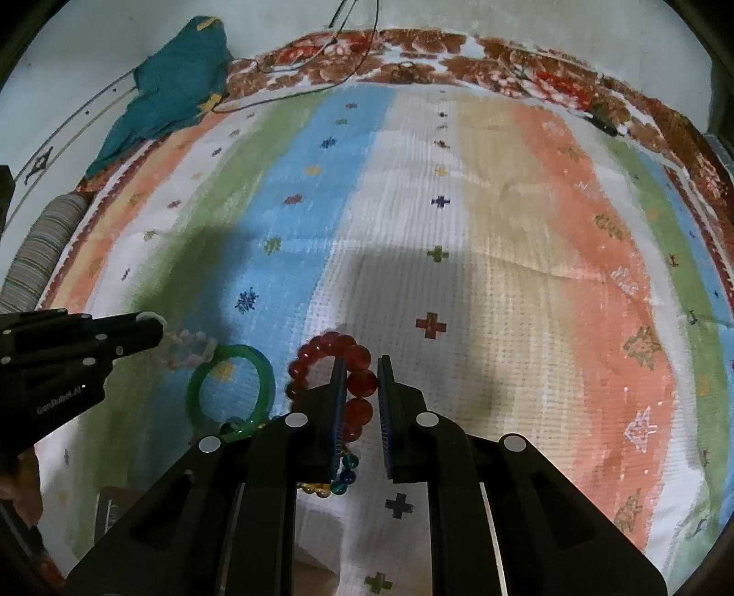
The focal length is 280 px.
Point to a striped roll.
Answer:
[41, 247]

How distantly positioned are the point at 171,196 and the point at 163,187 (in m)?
0.05

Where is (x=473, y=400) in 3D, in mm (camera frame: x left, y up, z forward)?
(-65, -61, 155)

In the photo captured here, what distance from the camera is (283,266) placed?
223 millimetres

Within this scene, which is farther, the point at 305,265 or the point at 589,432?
the point at 305,265

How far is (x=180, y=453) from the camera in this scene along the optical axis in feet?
0.50

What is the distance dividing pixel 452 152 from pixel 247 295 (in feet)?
0.87

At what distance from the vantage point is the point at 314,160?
0.30 m

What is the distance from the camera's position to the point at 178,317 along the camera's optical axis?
0.21 meters

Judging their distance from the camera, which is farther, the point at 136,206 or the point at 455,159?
the point at 136,206

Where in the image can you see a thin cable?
[355,72]

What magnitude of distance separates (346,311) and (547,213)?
0.21m

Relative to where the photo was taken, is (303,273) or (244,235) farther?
(244,235)

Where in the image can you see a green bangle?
(229, 389)

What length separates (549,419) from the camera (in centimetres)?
14.1

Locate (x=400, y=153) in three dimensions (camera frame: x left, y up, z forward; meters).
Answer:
(-0.039, 0.164, 0.286)

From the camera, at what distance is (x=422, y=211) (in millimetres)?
233

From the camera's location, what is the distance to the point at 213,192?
297 mm

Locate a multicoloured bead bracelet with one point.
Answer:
(341, 477)

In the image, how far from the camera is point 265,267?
0.740 ft

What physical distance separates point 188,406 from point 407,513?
169mm

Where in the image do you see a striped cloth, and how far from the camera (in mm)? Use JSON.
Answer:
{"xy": [481, 256], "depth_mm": 203}

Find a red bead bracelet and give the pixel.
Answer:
(360, 383)
